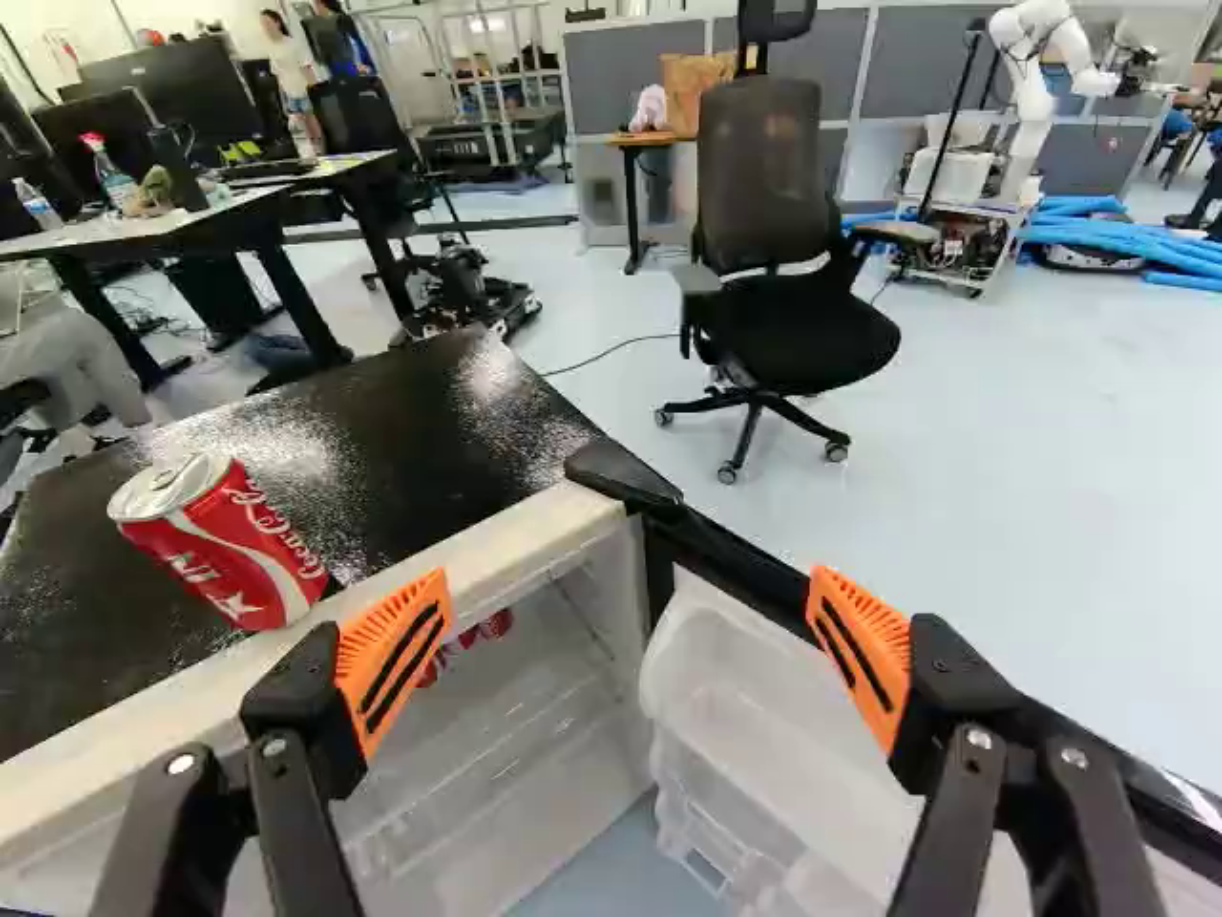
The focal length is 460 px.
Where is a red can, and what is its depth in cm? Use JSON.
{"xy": [197, 514], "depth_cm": 21.6}
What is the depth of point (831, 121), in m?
2.733
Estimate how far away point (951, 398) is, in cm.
169.6
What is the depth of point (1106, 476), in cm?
135.3
